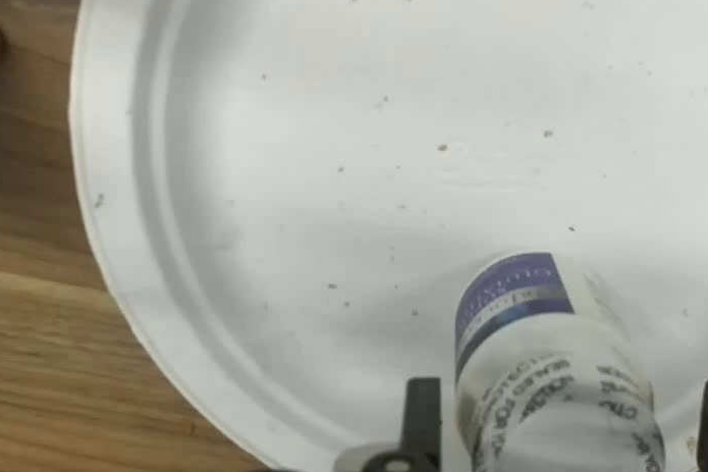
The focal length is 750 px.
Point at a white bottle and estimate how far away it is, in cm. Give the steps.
Pixel: (559, 432)
Endpoints: (457, 424), (639, 373)
Size in the image = √((639 - 457)² + (424 - 373)²) = 189 px
True size ≈ 4.0 cm
Depth = focal length · true size / size in the image = 750 · 4.0 / 189 = 15.9 cm
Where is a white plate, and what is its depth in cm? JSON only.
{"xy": [369, 116], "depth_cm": 20.8}
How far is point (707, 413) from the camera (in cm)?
16.3
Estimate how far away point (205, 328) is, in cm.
21.5
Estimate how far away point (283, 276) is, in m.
0.225
